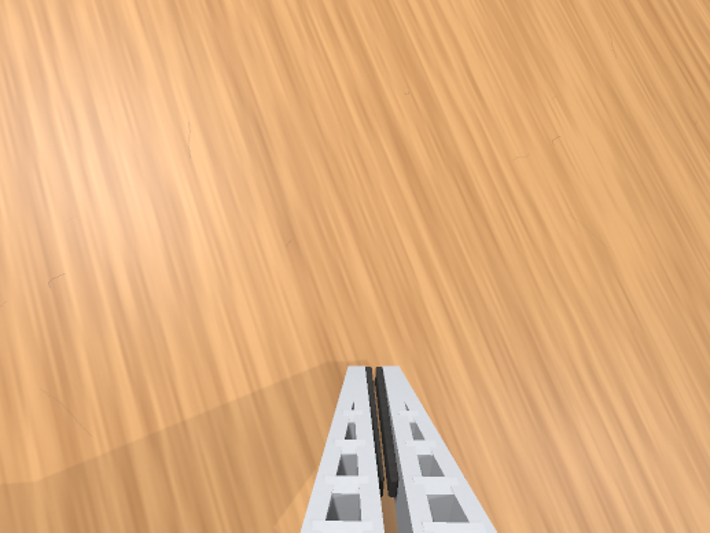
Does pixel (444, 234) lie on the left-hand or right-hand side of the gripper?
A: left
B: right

B: right

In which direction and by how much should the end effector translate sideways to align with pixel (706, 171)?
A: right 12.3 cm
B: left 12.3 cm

A: right 12.3 cm

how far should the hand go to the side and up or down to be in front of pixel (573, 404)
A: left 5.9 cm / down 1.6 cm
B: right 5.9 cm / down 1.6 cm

B: right 5.9 cm / down 1.6 cm

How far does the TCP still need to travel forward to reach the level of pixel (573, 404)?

0.7 cm

